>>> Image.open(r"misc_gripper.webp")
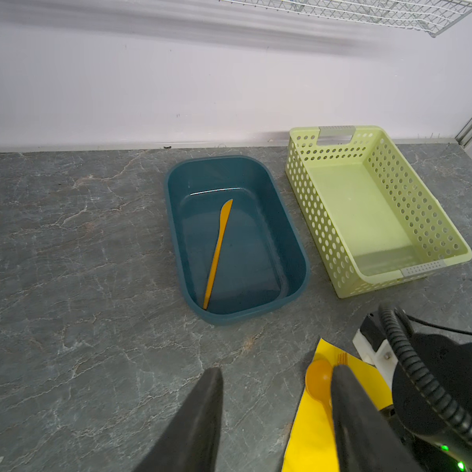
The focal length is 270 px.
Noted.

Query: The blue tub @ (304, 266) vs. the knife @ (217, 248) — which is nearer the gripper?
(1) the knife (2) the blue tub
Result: 2
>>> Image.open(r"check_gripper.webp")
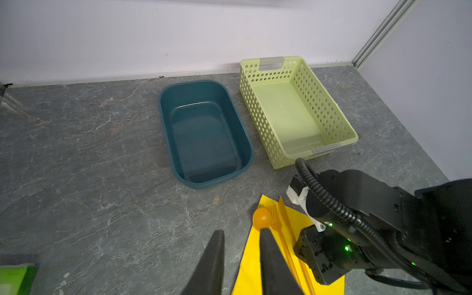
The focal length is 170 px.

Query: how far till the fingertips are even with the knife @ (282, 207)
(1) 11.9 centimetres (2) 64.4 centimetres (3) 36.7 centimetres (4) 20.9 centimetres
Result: 4
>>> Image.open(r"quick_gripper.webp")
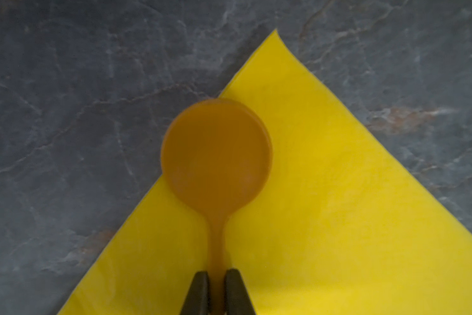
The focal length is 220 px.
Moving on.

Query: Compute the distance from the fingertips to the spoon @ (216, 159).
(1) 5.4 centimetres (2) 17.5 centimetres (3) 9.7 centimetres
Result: 1
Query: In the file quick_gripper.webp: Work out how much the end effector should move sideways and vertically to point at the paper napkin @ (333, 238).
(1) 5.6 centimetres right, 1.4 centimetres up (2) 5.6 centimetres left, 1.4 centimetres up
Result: 1
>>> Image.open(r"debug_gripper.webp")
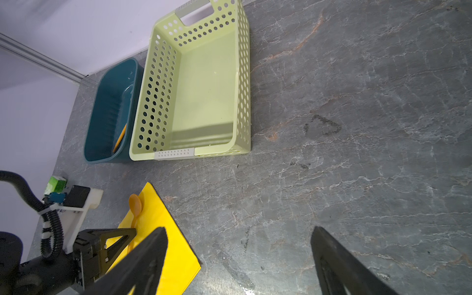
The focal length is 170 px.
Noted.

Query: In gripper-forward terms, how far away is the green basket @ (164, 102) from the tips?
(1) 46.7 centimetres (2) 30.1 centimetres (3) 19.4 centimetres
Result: 2
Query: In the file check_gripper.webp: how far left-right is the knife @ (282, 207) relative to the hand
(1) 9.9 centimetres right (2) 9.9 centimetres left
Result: 1
